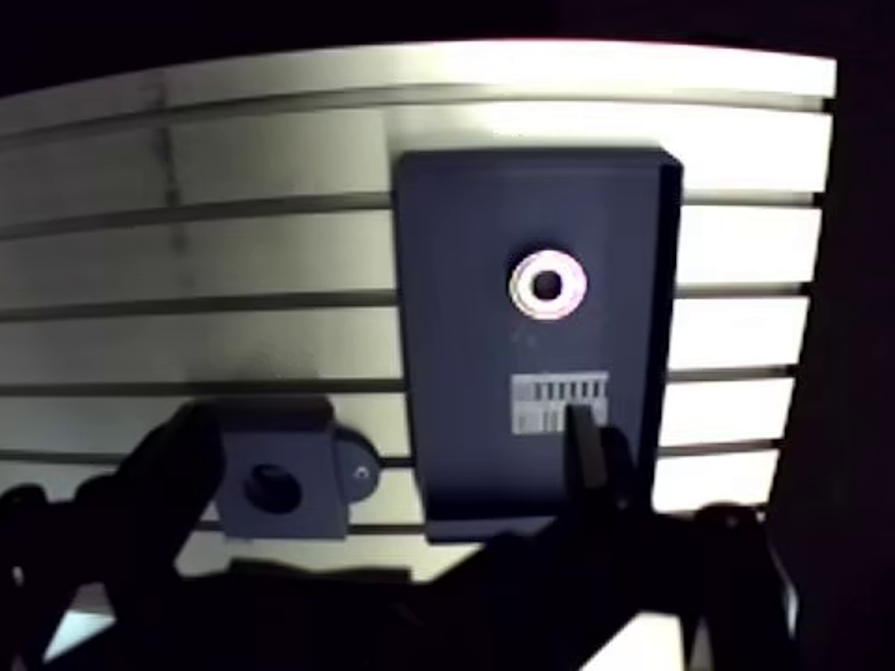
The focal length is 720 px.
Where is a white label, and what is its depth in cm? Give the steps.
Location: (542, 391)
Opposite edges: (513, 405), (608, 401)
Apparent span = √((608 - 513)² + (405 - 401)²) = 95 px
Actual span ≈ 5.0 cm
Distance = focal length · actual span / apparent span = 720 · 5.0 / 95 = 37.9 cm
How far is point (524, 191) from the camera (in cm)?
32.8
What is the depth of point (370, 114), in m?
0.311
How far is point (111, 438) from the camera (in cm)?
37.9
